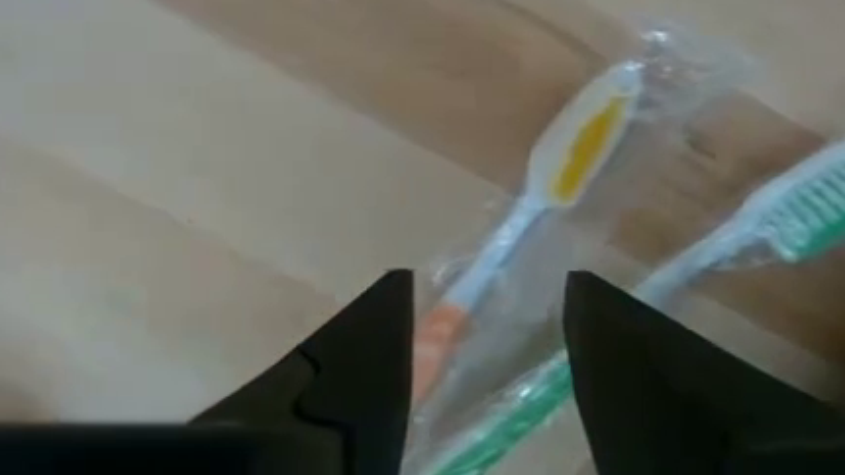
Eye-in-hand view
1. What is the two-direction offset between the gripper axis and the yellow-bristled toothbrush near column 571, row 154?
Right: 0.021 m, then up: 0.013 m.
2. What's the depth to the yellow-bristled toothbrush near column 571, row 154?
0.142 m.
